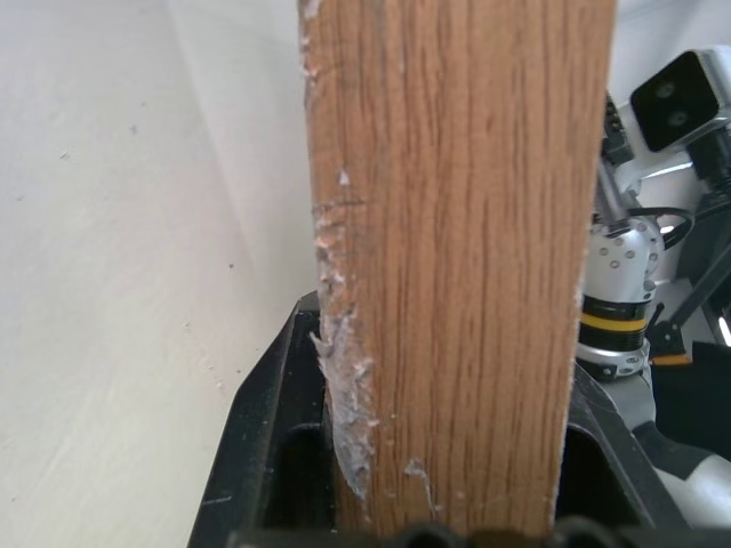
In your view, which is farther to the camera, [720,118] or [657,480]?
[720,118]

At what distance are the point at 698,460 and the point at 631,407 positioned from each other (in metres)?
0.049

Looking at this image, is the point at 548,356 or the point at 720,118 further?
the point at 720,118

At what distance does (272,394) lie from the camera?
0.065m

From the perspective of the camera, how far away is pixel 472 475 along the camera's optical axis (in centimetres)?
5.8

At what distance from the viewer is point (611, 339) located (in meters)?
0.279

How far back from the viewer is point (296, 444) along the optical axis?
6.0 cm

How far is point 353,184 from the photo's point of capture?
5.3 cm

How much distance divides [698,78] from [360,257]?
230 mm

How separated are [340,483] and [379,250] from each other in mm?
33

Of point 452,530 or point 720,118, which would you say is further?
point 720,118

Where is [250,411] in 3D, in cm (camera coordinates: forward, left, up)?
(6.4, 1.6, -1.9)

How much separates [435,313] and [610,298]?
0.255 metres

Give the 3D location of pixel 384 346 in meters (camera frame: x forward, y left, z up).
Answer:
(0.055, -0.002, -0.009)

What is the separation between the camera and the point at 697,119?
8.09 inches

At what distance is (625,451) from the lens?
0.204 feet

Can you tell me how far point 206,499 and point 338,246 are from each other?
3.6 cm

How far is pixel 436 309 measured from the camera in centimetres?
5.4

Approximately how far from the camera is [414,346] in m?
0.055

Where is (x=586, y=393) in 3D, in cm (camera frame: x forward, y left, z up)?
(7.0, -3.4, -1.8)

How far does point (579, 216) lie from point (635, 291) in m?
0.250
